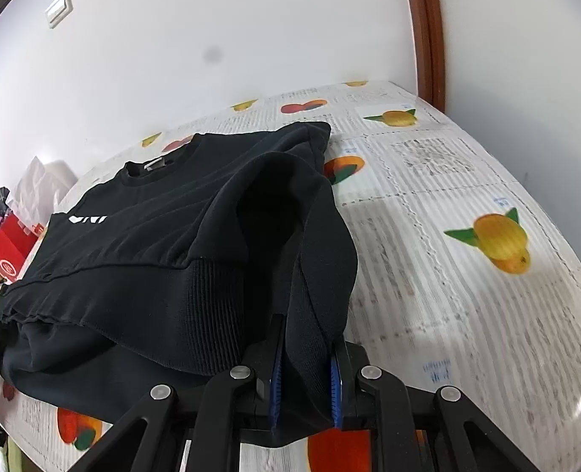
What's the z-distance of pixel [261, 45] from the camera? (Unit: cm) 43.7 centimetres
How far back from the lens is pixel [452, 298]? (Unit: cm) 13.7 centimetres
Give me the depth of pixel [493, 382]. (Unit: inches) 3.7 inches
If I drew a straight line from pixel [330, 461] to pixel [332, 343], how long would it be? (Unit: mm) 71 millimetres
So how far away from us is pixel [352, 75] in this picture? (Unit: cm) 48.5 centimetres
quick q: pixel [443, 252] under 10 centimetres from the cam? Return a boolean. False
